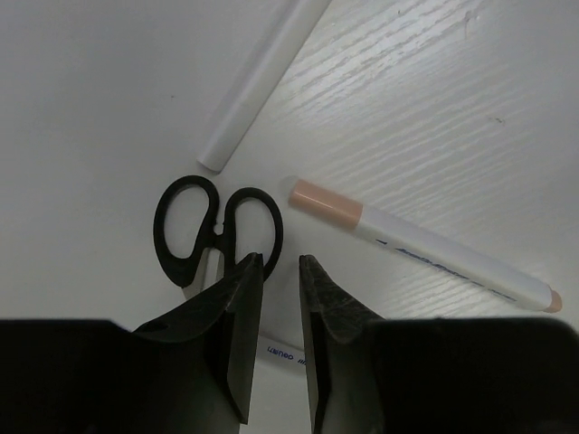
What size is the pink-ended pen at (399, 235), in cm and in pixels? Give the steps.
Real size ~ 12.2 cm
Opposite edges: (293, 189), (561, 306)
Size in the image = sqrt((561 - 293)**2 + (306 - 189)**2) = 292 px
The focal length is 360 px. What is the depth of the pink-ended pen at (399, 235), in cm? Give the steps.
Depth = focal length * real size / size in the image = 360 * 12.2 / 292 = 15.0 cm
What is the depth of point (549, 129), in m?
0.141
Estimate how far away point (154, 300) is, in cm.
16.5
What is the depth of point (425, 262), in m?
0.149
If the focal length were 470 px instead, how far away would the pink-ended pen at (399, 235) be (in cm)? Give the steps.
Depth = focal length * real size / size in the image = 470 * 12.2 / 292 = 19.6 cm
